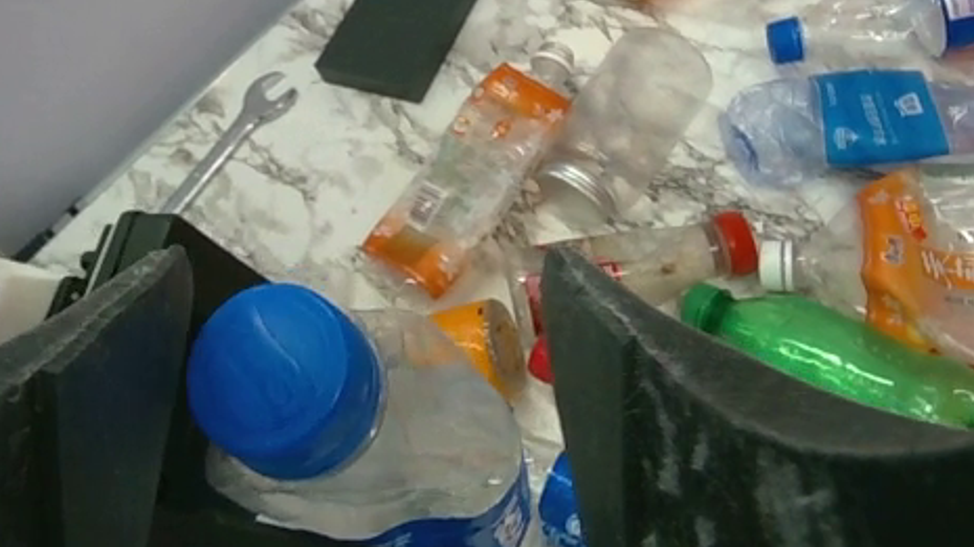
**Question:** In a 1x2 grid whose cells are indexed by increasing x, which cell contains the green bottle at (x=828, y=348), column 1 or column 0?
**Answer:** column 1

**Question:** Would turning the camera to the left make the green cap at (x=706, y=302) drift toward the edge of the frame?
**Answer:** yes

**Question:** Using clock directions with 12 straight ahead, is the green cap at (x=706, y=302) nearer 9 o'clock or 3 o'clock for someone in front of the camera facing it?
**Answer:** 9 o'clock

